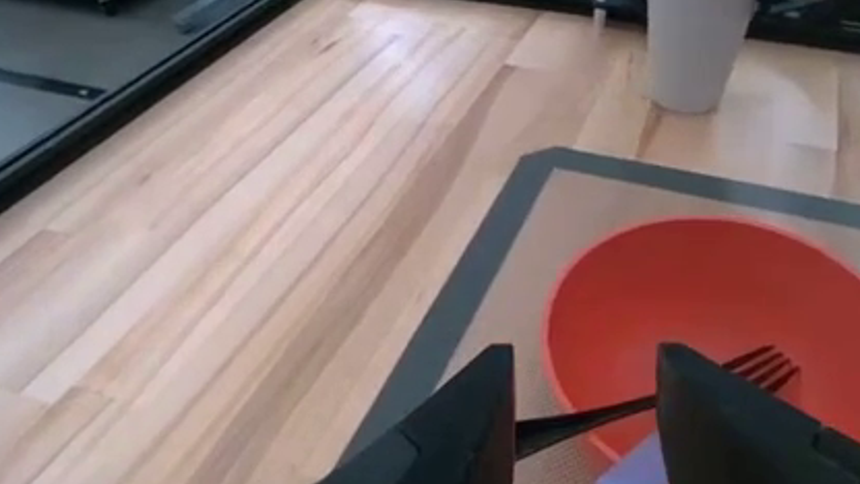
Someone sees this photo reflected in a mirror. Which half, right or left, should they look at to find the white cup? left
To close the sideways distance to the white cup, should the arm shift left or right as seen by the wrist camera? right
